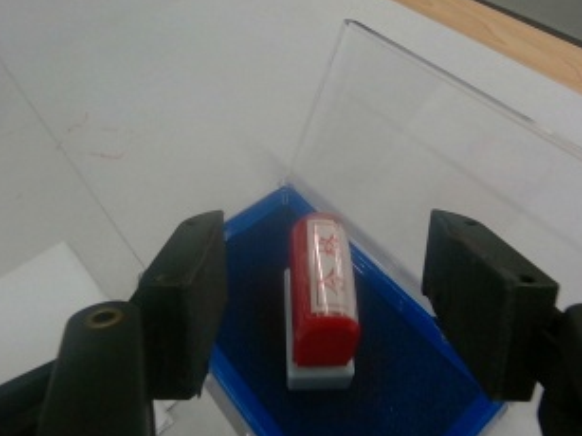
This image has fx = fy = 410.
- Can you see the blue ink-pad case? Reply YES or NO.
= YES
